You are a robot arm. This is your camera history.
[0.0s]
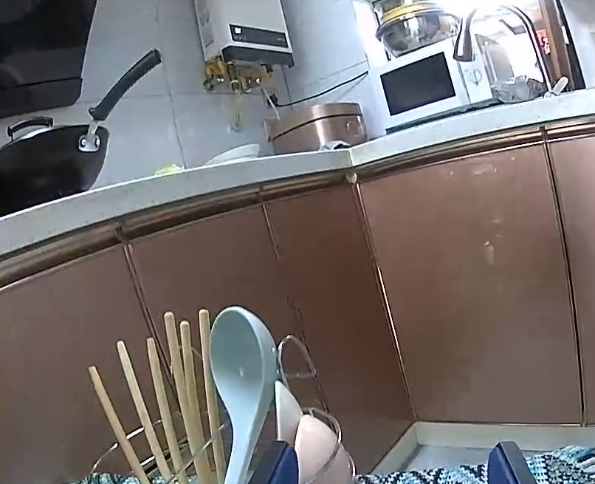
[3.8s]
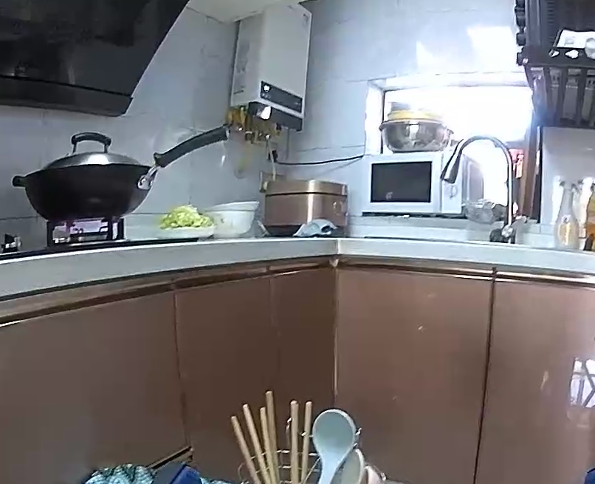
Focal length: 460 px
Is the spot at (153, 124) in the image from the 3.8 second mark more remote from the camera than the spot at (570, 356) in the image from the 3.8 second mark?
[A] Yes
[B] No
[A]

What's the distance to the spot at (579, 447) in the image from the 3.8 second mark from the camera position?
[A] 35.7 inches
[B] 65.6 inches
[A]

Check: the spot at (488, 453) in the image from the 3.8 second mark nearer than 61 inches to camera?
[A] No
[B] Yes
[B]

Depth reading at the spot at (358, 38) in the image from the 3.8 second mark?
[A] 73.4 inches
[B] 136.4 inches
[A]

